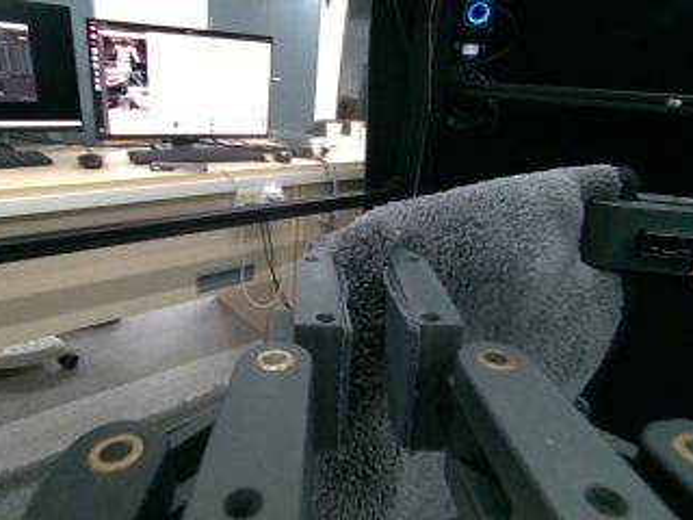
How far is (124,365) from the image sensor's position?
5.447 feet

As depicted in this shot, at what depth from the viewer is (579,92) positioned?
1168mm

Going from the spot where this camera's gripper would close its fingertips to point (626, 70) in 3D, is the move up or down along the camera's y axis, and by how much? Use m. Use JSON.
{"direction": "up", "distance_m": 0.441}

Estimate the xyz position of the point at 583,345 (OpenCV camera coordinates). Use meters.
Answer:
(0.088, 0.032, 0.181)

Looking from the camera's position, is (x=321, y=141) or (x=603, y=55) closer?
(x=603, y=55)

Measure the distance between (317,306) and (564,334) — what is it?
0.407 feet

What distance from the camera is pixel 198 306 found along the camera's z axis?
211.8 centimetres

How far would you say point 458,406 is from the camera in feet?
0.245

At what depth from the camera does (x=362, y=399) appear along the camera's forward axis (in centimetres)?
10.7

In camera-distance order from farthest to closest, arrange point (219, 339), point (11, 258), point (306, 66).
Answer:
point (306, 66), point (219, 339), point (11, 258)

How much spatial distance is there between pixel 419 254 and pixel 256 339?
187.9 centimetres

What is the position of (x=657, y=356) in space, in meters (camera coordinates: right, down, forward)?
(0.747, 0.233, 1.187)

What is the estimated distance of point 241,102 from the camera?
171.0cm

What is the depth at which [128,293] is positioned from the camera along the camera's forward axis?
134.5 cm

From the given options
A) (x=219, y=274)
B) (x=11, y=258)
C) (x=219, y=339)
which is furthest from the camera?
(x=219, y=339)

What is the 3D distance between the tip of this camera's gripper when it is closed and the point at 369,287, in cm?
0.6

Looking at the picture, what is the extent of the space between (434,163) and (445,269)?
4.638 ft

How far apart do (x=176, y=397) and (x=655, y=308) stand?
4.572 feet

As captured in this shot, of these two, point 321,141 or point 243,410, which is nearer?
point 243,410

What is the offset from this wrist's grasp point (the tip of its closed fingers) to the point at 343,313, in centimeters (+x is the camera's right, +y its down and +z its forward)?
(-0.2, 0.8, -2.6)

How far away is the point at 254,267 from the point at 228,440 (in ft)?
5.263

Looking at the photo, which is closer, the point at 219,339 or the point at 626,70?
the point at 626,70

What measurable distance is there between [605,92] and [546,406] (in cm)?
126.8

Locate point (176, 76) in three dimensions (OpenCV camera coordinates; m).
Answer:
(-0.574, -0.617, 1.540)

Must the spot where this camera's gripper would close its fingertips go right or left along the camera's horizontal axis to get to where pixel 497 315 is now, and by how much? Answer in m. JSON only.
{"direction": "right", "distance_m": 0.047}

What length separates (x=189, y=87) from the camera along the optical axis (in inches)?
62.07

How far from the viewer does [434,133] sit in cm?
143.9
